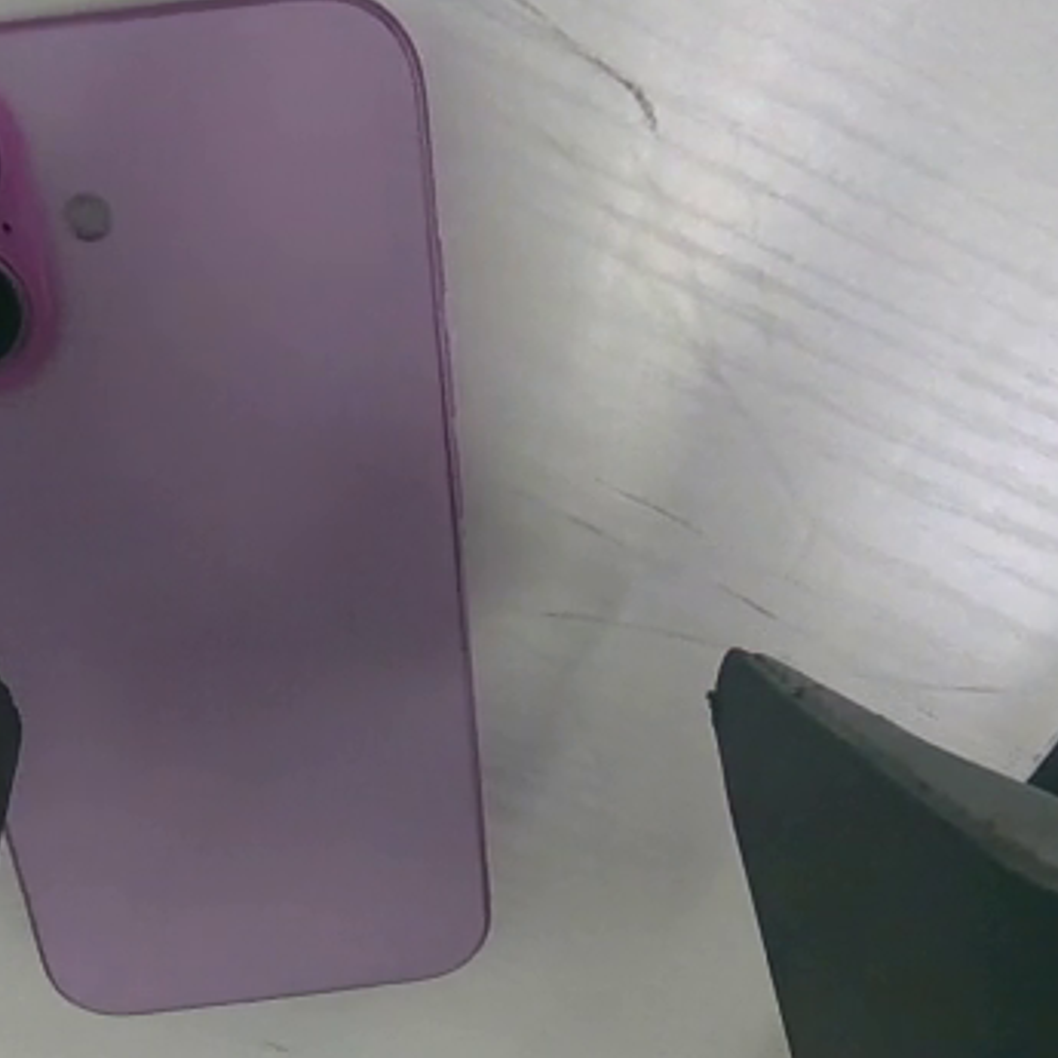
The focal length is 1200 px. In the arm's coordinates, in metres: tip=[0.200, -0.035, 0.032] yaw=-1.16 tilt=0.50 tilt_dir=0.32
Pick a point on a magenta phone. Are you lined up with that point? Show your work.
Magenta phone: at (139, 234)
Going straight down, the gripper lands at: (362, 619)
Error right in the image ≈ -0.026 m
Error up in the image ≈ 0.053 m
Image right, in the arm's axes = (cos(yaw), sin(yaw)) = (cos(-1.16), sin(-1.16)) = (0.399, -0.917)
Image up, in the arm's axes = (-sin(yaw), cos(yaw)) = (0.917, 0.399)
Move = error right · image right + error up · image up = -0.026 · (0.399, -0.917) + 0.053 · (0.917, 0.399) = (0.038, 0.045) m
Target = tip + move = (0.200, -0.035) + (0.038, 0.045) = (0.238, 0.010) m
Distance to move = √(0.038² + 0.045²) = 0.059 m
Lined up (within 0.02 m)? 0.059 ≥ 0.02, so no
